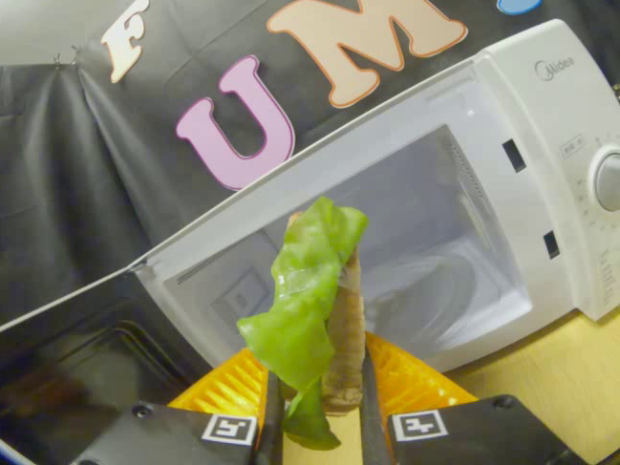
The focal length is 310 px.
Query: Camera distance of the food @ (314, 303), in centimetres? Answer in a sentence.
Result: Looking through the camera, the food @ (314, 303) is about 10.6 centimetres away.
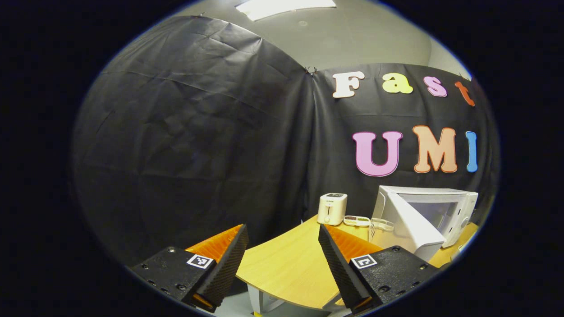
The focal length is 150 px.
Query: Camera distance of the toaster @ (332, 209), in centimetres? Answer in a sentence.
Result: Looking through the camera, the toaster @ (332, 209) is about 62.3 centimetres away.
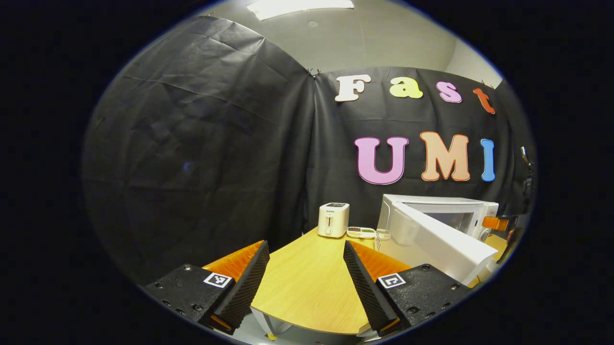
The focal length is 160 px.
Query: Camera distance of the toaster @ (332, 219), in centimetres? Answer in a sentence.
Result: Looking through the camera, the toaster @ (332, 219) is about 65.4 centimetres away.
